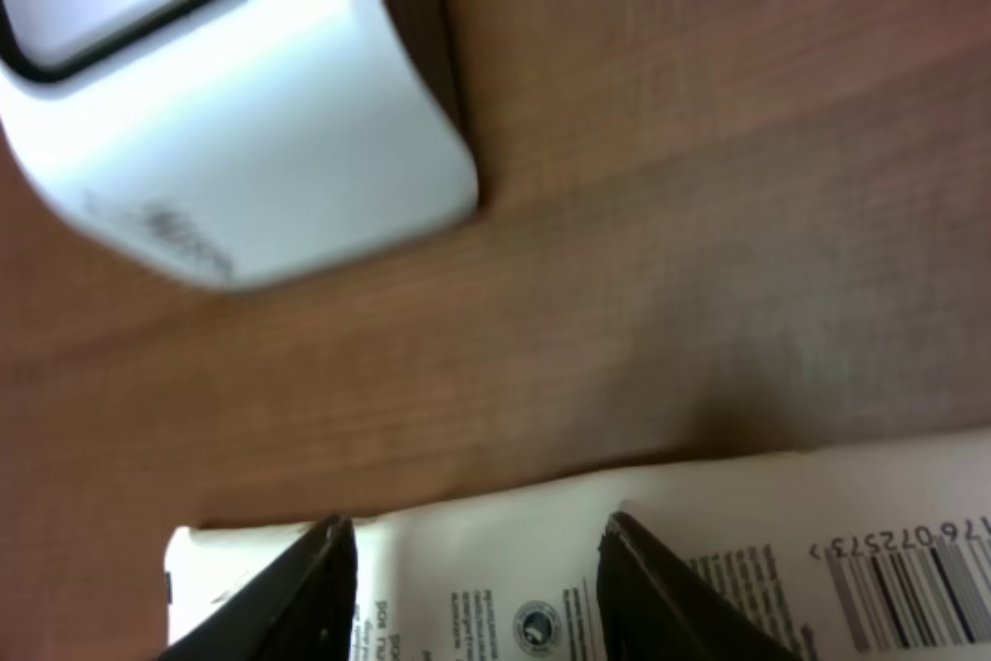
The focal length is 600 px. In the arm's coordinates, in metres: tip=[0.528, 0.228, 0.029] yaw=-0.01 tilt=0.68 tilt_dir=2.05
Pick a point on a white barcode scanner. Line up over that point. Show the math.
White barcode scanner: pixel (233, 127)
Spot straight below the gripper: (529, 518)
Gap right in the picture ≈ -0.050 m
Gap up in the picture ≈ 0.079 m
Picture right, in the arm's axes = (cos(yaw), sin(yaw)) = (cos(-0.01), sin(-0.01)) = (1.000, -0.010)
Picture up, in the arm's axes = (-sin(yaw), cos(yaw)) = (0.010, 1.000)
Move = gap right × picture right + gap up × picture up = -0.050 × (1.000, -0.010) + 0.079 × (0.010, 1.000) = (-0.049, 0.080) m
New position = tip + move = (0.528, 0.228) + (-0.049, 0.080) = (0.479, 0.308) m
Length of the move = √((-0.049)² + 0.080²) = 0.094 m
Already lined up (within 0.02 m)? 0.094 ≥ 0.02, so no
